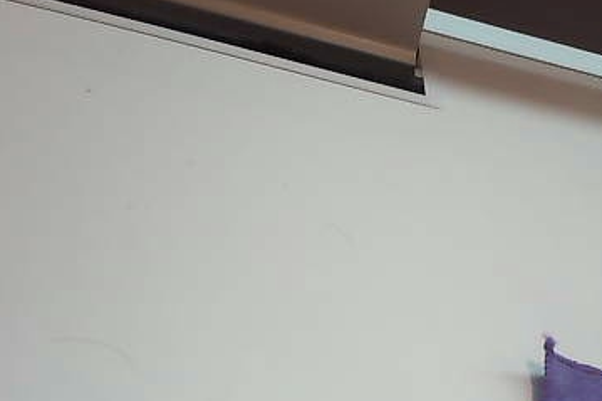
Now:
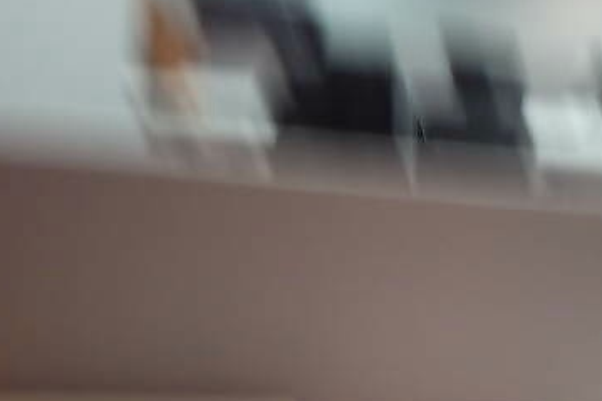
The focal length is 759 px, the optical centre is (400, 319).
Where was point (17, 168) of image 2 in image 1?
out of view
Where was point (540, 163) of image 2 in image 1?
out of view
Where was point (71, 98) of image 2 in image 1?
out of view
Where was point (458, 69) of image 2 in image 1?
out of view
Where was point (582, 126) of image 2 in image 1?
out of view
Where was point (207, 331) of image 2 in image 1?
out of view
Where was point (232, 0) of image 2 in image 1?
out of view
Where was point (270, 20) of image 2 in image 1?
out of view
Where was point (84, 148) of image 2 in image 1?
out of view
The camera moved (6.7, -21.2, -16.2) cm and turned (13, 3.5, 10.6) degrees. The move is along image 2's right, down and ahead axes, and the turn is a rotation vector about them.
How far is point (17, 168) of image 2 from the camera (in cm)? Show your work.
In image 1: out of view, so can't triangulate
Depth ≈ 64.8 cm
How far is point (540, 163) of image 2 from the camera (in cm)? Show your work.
In image 1: out of view, so can't triangulate
Depth ≈ 189.8 cm
